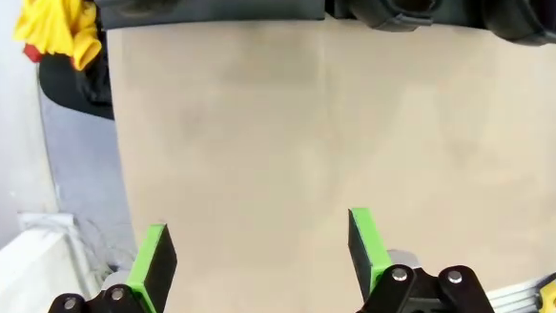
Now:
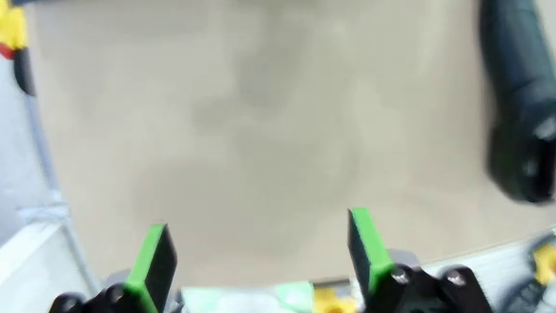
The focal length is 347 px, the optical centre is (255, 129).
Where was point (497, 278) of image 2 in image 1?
[504, 311]
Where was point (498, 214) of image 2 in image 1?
[523, 256]
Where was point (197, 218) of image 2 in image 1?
[273, 255]
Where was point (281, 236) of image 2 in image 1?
[348, 273]
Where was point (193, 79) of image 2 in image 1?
[293, 127]
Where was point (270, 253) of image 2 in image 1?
[335, 288]
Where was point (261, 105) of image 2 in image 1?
[353, 157]
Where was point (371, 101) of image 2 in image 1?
[443, 159]
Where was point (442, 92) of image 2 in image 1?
[497, 153]
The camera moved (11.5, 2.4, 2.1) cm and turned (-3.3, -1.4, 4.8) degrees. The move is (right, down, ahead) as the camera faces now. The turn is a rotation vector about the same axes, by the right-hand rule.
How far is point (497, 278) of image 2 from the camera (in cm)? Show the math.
In image 1: (504, 311)
Lens distortion: too large to triangulate
Estimated depth: about 56.3 cm
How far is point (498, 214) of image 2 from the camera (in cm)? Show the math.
In image 1: (523, 256)
Lens distortion: too large to triangulate
Estimated depth: about 37.4 cm
